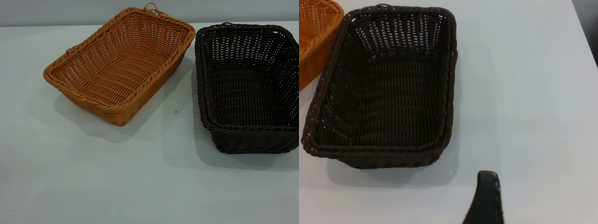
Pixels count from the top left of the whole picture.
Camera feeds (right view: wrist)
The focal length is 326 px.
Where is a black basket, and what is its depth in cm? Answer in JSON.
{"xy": [387, 91], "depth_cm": 59.1}
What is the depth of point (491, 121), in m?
0.552
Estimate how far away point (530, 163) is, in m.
0.508
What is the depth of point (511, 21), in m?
0.698
